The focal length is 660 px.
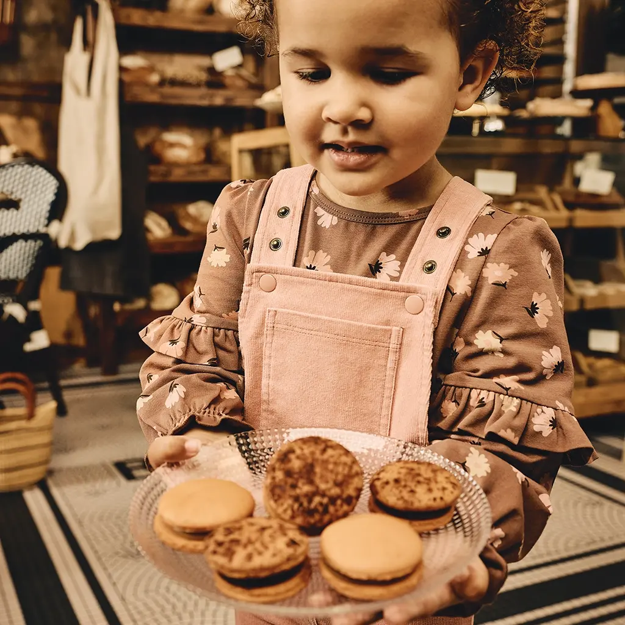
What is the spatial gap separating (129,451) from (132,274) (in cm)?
121

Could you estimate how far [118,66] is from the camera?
3.64 m

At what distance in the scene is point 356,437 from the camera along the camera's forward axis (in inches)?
30.4

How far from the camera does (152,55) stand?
399cm

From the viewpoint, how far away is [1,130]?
377 centimetres

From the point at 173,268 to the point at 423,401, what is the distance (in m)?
3.64

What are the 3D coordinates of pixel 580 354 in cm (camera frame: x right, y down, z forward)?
(116, 18, 286)

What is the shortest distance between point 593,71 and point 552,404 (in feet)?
11.6

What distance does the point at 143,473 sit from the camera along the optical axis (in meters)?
2.59

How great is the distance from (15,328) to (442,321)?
104 inches

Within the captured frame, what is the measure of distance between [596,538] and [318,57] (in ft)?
6.61

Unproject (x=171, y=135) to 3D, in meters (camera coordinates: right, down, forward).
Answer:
(-0.84, -1.06, 3.95)

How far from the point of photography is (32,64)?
3.80m

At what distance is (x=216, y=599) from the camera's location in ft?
1.75

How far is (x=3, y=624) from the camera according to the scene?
1.71 meters

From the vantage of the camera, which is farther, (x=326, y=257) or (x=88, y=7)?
(x=88, y=7)

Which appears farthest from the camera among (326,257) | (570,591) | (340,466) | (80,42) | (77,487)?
(80,42)

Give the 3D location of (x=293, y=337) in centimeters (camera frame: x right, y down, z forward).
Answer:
(-3, 3, 86)

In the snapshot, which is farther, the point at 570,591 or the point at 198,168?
the point at 198,168

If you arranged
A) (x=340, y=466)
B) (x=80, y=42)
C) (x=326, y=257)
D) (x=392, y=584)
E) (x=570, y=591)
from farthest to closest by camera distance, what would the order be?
1. (x=80, y=42)
2. (x=570, y=591)
3. (x=326, y=257)
4. (x=340, y=466)
5. (x=392, y=584)

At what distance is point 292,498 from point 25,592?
152cm

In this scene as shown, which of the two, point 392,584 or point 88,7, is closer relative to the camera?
point 392,584

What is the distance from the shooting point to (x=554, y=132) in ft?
8.75
